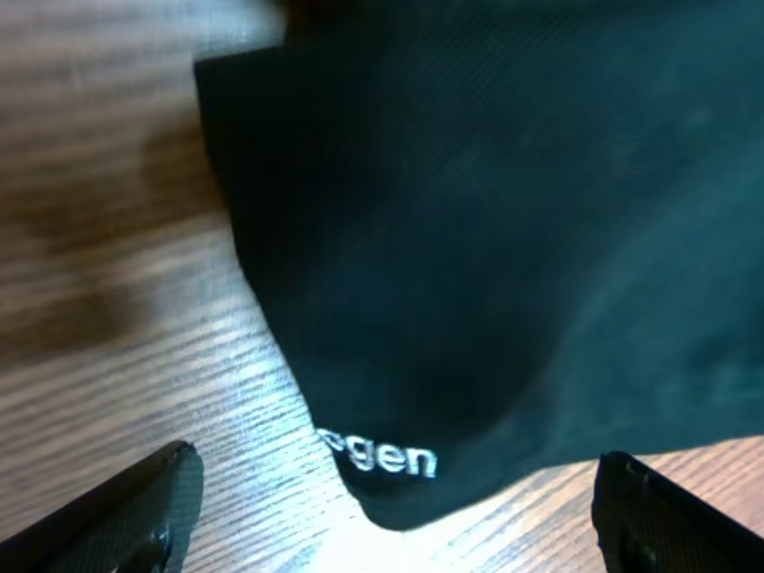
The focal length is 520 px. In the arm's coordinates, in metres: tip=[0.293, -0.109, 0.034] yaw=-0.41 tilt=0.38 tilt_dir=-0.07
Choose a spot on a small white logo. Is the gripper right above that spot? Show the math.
Small white logo: at (393, 459)
Spot straight below the gripper: (376, 435)
Offset right in the image ≈ 0.004 m
Offset up in the image ≈ -0.007 m
Image right, in the arm's axes = (cos(yaw), sin(yaw)) = (cos(-0.41), sin(-0.41)) = (0.917, -0.399)
Image up, in the arm's axes = (-sin(yaw), cos(yaw)) = (0.399, 0.917)
Move = offset right * image right + offset up * image up = 0.004 * (0.917, -0.399) + (-0.007) * (0.399, 0.917) = (0.001, -0.008) m
Target = tip + move = (0.293, -0.109) + (0.001, -0.008) = (0.294, -0.117) m
Length of the move = sqrt(0.001^2 + (-0.008)^2) = 0.008 m
Lined up (within 0.02 m)? 0.008 < 0.02, so yes
